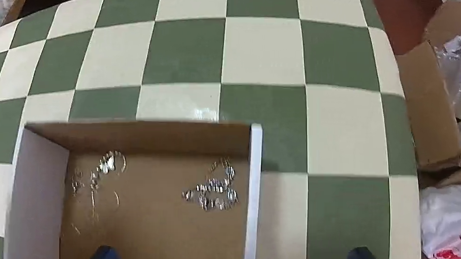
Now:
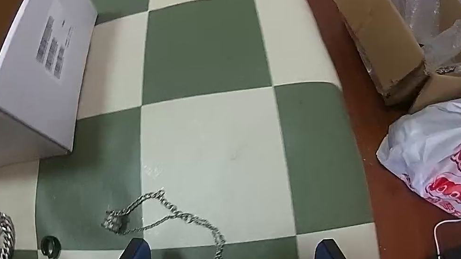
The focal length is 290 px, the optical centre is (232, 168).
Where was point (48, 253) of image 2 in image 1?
out of view
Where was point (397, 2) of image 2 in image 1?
[447, 76]
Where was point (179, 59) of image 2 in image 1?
[334, 238]
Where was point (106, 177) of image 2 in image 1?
out of view
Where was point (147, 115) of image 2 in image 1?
out of view
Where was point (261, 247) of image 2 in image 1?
out of view
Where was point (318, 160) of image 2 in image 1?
out of view
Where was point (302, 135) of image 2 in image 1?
out of view
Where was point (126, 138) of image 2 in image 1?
out of view
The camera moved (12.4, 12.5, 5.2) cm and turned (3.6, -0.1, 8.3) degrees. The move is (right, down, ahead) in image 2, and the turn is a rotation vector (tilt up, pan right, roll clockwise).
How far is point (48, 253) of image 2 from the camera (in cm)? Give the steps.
Match in image 1: out of view, so can't triangulate
Depth ≈ 14.0 cm
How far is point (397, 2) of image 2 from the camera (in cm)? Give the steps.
Match in image 1: (447, 76)
Lens distortion: too large to triangulate
Depth ≈ 54.4 cm
